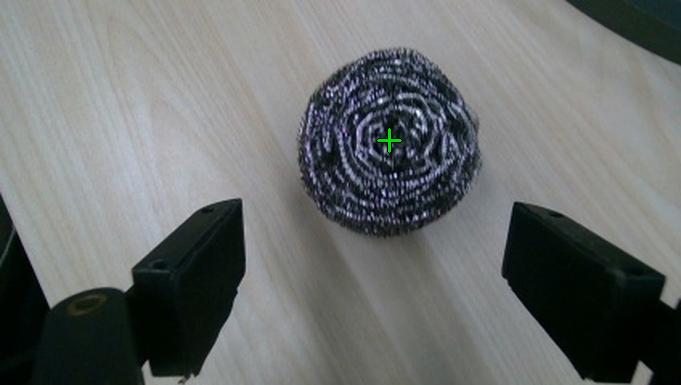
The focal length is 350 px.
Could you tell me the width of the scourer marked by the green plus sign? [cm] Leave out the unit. 5.6
